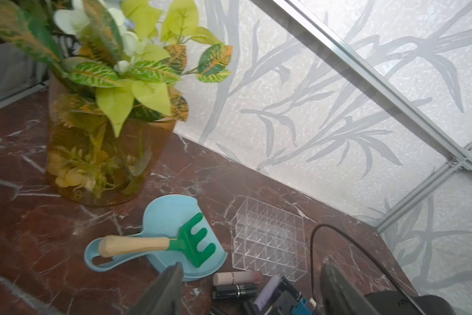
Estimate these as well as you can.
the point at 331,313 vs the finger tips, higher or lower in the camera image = lower
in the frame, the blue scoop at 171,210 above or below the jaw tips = above
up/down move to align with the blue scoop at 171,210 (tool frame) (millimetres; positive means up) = -173
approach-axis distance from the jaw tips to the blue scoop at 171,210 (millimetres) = 243
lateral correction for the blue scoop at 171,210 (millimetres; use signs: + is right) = -142
